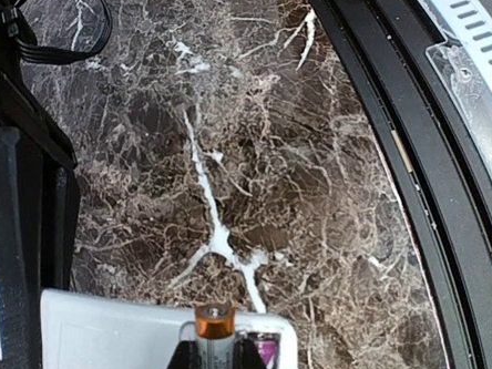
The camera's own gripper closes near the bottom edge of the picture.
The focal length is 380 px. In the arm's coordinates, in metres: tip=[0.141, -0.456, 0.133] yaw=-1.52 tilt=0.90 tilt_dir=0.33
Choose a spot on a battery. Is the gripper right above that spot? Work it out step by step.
Battery: pixel (215, 317)
Where the gripper would land: (217, 355)
Gap right in the picture: about 0.004 m
Gap up in the picture: about 0.011 m
Picture right, in the arm's axes = (cos(yaw), sin(yaw)) = (cos(-1.52), sin(-1.52)) = (0.051, -0.999)
Picture up, in the arm's axes = (-sin(yaw), cos(yaw)) = (0.999, 0.051)
Move = gap right * picture right + gap up * picture up = 0.004 * (0.051, -0.999) + 0.011 * (0.999, 0.051) = (0.011, -0.003) m
Goal = tip + move = (0.141, -0.456) + (0.011, -0.003) = (0.152, -0.459) m
Distance to move = sqrt(0.011^2 + (-0.003)^2) = 0.011 m
Lined up (within 0.02 m)? 0.011 < 0.02, so yes
